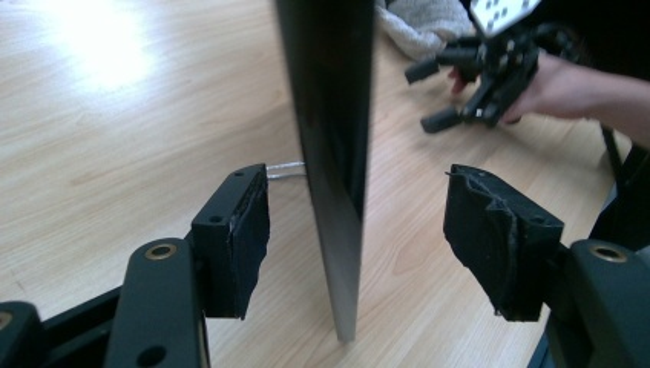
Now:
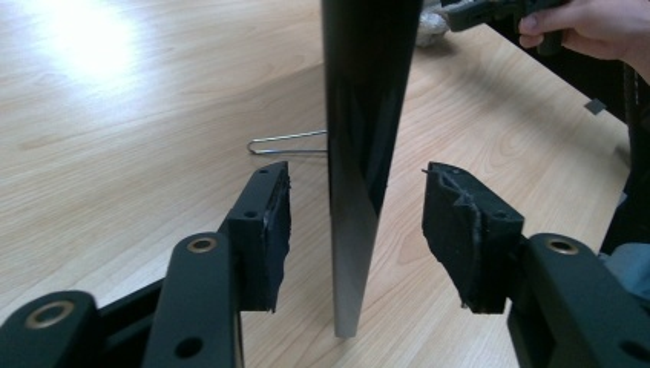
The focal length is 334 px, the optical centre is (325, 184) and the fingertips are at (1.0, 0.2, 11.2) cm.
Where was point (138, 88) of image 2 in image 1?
[163, 121]
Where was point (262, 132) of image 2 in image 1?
[273, 158]
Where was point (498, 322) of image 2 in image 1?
[483, 324]
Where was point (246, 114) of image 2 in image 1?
[258, 141]
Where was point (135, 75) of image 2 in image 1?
[159, 110]
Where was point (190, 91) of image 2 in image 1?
[208, 121]
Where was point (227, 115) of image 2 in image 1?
[241, 143]
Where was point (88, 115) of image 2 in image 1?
[122, 150]
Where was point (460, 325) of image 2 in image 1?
[447, 327]
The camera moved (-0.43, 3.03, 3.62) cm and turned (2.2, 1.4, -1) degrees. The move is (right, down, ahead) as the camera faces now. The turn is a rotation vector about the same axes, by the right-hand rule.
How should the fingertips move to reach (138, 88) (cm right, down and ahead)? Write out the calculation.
Same point in image 1: (163, 121)
Lens distortion: small
Without the rotation = (163, 121) rotated by (-2.2, -1.4, 1) degrees = (155, 131)
Disparity in y = 131 - 88 = 43 px
Pixels from centre = 131 - 184 = -53 px
Depth = (focal length × move down - pixels from centre × move ahead) / disparity = (334 × 3.03 - (-53) × 3.62) / 43 = (1012.02 - (-191.86)) / 43 = 1203.88 / 43 = 28.0 cm
Right of the camera = (x - centre x) × depth / focal length = (138 - 325) × 28.0 / 334 = -15.7 cm
Down from the camera = (y - centre y) × depth / focal length = (88 - 184) × 28.0 / 334 = -8.0 cm
Offset = (right, down, depth) - fingertips = (-15.7, -8.0, 28.0) - (1.0, 0.2, 11.2) = (-16.7, -8.2, 16.8) cm
Between the fingers? no
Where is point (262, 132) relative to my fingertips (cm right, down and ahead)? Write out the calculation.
Same point in image 1: (273, 158)
Lens distortion: small
Without the rotation = (273, 158) rotated by (-2.2, -1.4, 1) degrees = (265, 170)
Disparity in y = 170 - 132 = 38 px
Pixels from centre = 170 - 184 = -14 px
Depth = (focal length × move down - pixels from centre × move ahead) / disparity = (334 × 3.03 - (-14) × 3.62) / 38 = (1012.02 - (-50.68)) / 38 = 1062.7 / 38 = 28.0 cm
Right of the camera = (x - centre x) × depth / focal length = (262 - 325) × 28.0 / 334 = -5.3 cm
Down from the camera = (y - centre y) × depth / focal length = (132 - 184) × 28.0 / 334 = -4.4 cm
Offset = (right, down, depth) - fingertips = (-5.3, -4.4, 28.0) - (1.0, 0.2, 11.2) = (-6.3, -4.6, 16.8) cm
Between the fingers? no
